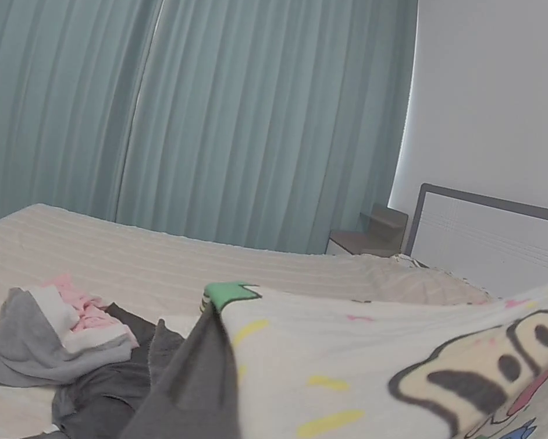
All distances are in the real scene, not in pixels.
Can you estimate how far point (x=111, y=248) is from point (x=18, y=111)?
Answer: roughly 107.3 cm
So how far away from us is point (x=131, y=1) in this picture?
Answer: It's about 121.9 cm away.
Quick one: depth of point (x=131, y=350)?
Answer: Depth: 51.1 cm.
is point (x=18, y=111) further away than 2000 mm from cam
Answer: No
